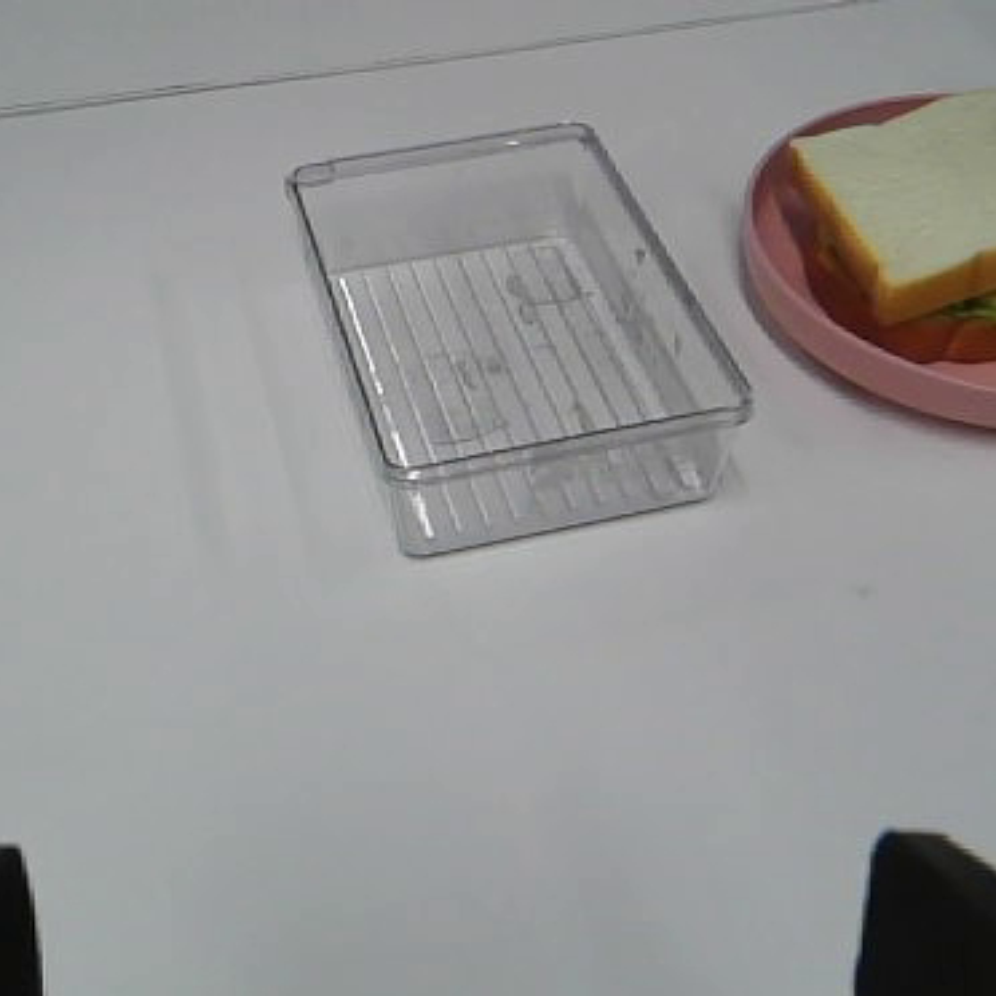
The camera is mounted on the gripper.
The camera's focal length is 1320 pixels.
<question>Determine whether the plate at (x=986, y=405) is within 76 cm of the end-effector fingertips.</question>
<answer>Yes.</answer>
